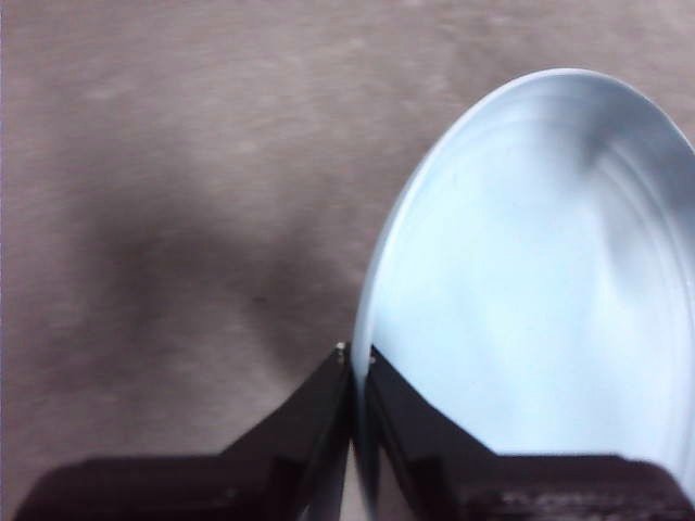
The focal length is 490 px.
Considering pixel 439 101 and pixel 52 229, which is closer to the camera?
pixel 52 229

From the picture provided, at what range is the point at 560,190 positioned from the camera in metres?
0.20

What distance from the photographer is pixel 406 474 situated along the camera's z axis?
0.07 meters

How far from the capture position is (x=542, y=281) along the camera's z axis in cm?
19.1

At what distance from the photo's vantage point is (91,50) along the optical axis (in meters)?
0.33

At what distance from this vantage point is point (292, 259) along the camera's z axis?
30.8 cm

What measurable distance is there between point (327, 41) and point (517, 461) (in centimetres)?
38.5

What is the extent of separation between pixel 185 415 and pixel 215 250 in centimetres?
9.6

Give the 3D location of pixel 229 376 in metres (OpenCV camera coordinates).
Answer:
(-0.071, 0.064, 0.276)

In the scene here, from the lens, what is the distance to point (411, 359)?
155mm

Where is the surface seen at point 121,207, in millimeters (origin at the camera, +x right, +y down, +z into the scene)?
(-141, -32, 298)

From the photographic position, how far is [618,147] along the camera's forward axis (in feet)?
0.67

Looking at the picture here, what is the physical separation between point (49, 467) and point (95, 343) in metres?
0.06

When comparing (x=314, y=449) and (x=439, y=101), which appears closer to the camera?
(x=314, y=449)

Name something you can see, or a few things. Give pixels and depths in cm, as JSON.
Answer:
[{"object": "plate", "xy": [532, 282], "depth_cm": 18.9}]

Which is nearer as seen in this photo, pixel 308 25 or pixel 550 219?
pixel 550 219

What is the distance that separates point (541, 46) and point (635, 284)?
0.31 m

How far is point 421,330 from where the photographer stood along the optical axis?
0.16 meters
